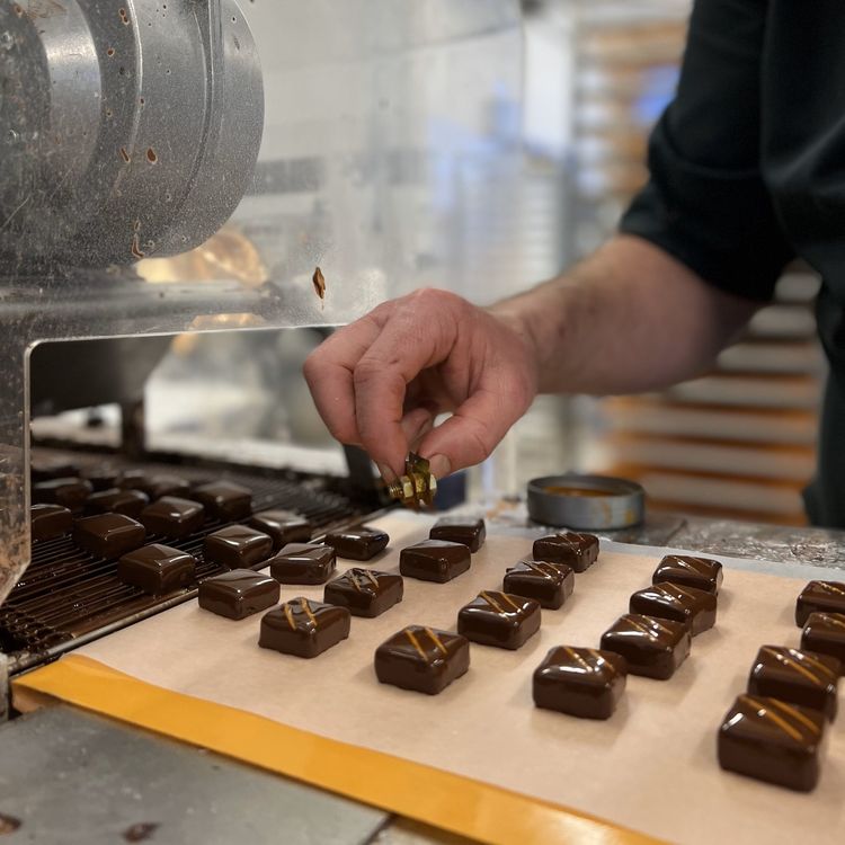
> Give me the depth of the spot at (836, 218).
Roughly 59.0 centimeters
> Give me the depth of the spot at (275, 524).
Roughly 56.1 centimeters
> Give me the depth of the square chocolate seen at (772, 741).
Roughly 39.9 centimeters
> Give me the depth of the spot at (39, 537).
Roughly 54.7 centimeters
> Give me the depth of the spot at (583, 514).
Roughly 59.2 centimeters
